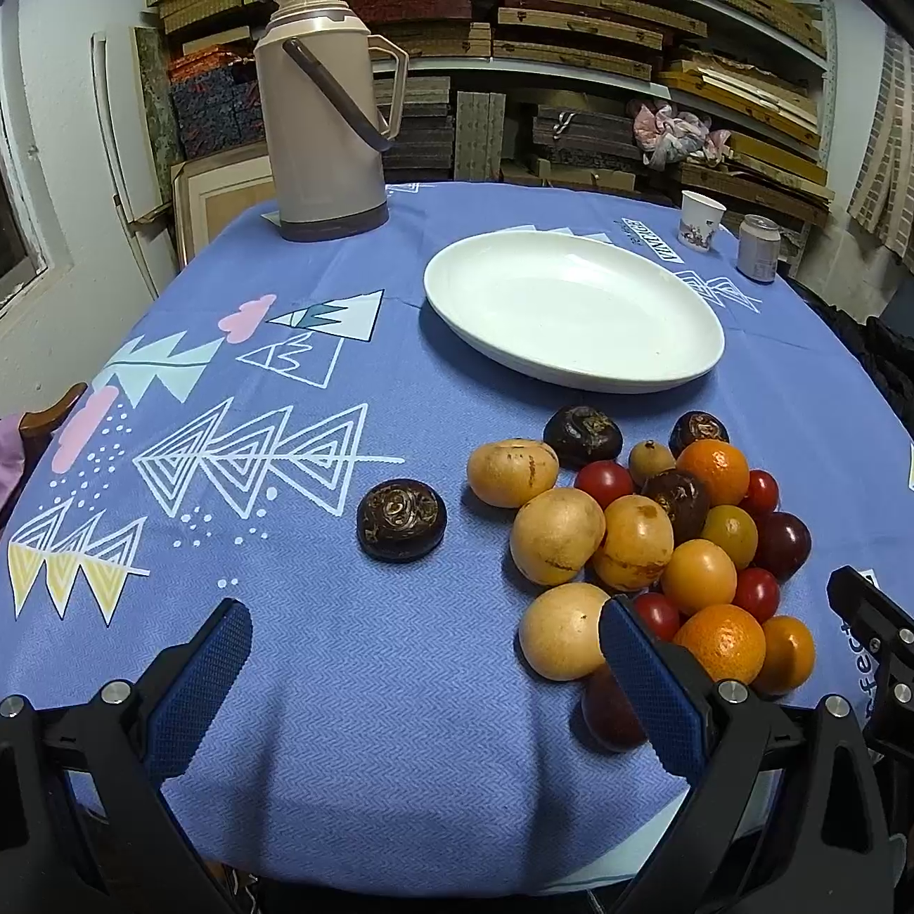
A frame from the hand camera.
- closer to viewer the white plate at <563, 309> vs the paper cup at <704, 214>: The white plate
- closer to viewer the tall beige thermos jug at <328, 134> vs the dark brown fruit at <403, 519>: The dark brown fruit
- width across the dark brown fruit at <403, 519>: 4.3 cm
